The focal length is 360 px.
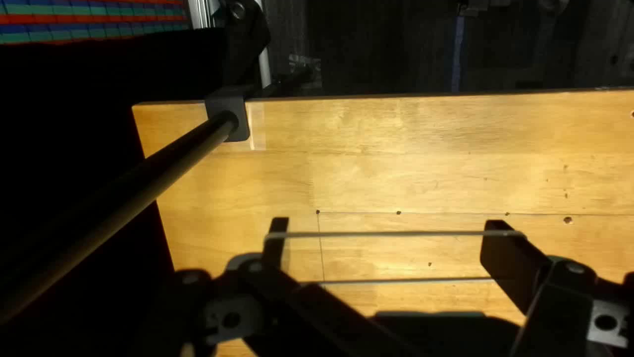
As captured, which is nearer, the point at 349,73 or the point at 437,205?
the point at 437,205

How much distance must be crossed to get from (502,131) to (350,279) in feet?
0.891

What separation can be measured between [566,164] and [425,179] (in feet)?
0.506

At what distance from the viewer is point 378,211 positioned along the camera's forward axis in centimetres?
46.3

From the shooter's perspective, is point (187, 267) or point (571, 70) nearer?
point (187, 267)

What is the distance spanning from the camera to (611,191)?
0.413 metres

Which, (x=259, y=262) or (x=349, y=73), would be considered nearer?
(x=259, y=262)

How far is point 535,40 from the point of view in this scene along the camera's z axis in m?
1.065

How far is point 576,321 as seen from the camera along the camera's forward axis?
0.279 feet

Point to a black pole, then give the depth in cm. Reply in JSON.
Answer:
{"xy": [179, 154], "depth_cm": 29.9}

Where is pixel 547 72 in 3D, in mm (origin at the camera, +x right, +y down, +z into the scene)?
(687, -326, 1093)

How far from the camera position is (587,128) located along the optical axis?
1.289 feet

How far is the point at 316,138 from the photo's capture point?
17.17 inches

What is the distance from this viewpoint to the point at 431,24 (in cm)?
109.2

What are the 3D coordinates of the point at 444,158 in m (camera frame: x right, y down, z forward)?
(0.147, -0.026, 0.425)

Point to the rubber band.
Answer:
(386,233)

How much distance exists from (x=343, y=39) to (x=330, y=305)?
1163 mm

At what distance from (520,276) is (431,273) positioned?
1.216 ft

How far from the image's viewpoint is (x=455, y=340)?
3.42 inches
